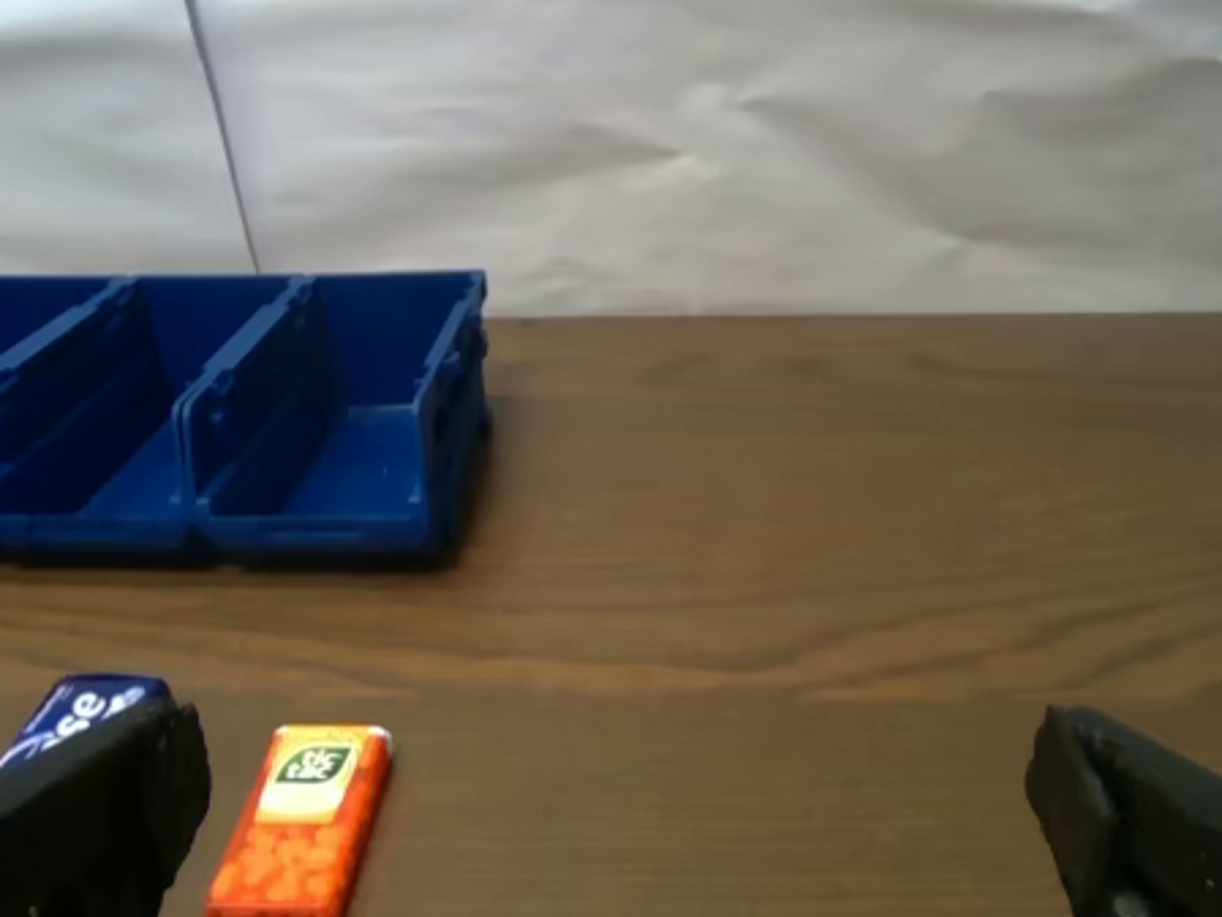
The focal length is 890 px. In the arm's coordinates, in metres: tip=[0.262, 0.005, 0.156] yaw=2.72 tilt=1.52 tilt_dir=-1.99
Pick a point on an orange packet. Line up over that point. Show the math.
Orange packet: at (289, 863)
Going straight down, the gripper lands: below the picture
Error right in the picture ≈ -0.104 m
Error up in the picture ≈ 0.082 m
Picture right, in the arm's axes = (cos(yaw), sin(yaw)) = (cos(2.72), sin(2.72)) = (-0.912, 0.409)
Picture up, in the arm's axes = (-sin(yaw), cos(yaw)) = (-0.409, -0.912)
Move = error right * picture right + error up * picture up = -0.104 * (-0.912, 0.409) + 0.082 * (-0.409, -0.912) = (0.061, -0.117) m
New position = tip + move = (0.262, 0.005) + (0.061, -0.117) = (0.323, -0.112) m
Distance to move = sqrt(0.061^2 + (-0.117)^2) = 0.132 m
Already lined up (within 0.02 m)? 0.132 >= 0.02, so no
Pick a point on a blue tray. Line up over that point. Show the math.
Blue tray: at (47, 414)
Going straight down, the gripper lands: below the picture
Error right in the picture ≈ -0.278 m
Error up in the picture ≈ 0.281 m
Picture right, in the arm's axes = (cos(yaw), sin(yaw)) = (cos(2.72), sin(2.72)) = (-0.912, 0.409)
Picture up, in the arm's axes = (-sin(yaw), cos(yaw)) = (-0.409, -0.912)
Move = error right * picture right + error up * picture up = -0.278 * (-0.912, 0.409) + 0.281 * (-0.409, -0.912) = (0.139, -0.370) m
New position = tip + move = (0.262, 0.005) + (0.139, -0.370) = (0.401, -0.365) m
Distance to move = sqrt(0.139^2 + (-0.370)^2) = 0.395 m
Already lined up (within 0.02 m)? 0.395 >= 0.02, so no
